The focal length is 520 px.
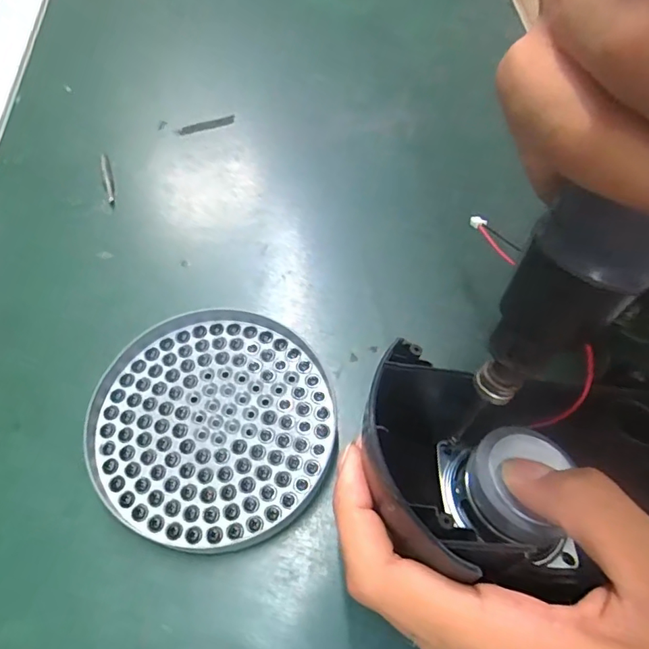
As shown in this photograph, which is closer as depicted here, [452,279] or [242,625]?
[242,625]

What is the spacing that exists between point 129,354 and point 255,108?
8.28 inches

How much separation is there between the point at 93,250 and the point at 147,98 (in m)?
0.15

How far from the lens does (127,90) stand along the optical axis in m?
0.39

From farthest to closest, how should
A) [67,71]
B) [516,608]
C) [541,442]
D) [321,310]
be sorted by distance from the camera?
[67,71] > [321,310] > [541,442] > [516,608]

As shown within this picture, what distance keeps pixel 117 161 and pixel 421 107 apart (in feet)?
0.71

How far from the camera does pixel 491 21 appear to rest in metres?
0.44

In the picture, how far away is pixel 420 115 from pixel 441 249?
118 mm

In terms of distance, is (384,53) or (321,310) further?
(384,53)

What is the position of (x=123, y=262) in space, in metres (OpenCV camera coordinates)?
(-0.120, -0.037, 0.306)

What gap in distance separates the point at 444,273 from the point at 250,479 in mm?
165

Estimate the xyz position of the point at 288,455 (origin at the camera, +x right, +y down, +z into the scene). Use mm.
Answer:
(-17, 61, 236)

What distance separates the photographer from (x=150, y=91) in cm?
39.0

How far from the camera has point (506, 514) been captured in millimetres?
182

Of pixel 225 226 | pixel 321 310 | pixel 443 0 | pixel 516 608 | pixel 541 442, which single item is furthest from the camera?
pixel 443 0

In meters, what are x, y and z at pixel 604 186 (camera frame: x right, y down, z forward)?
(0.061, -0.030, 0.115)

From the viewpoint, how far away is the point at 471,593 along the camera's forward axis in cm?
14.9

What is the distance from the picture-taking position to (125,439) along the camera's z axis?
23.9 centimetres

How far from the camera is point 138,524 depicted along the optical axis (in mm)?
220

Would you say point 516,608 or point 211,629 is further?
point 211,629

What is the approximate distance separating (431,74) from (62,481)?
37.4cm

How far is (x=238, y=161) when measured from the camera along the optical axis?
351mm

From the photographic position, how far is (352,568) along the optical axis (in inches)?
6.35
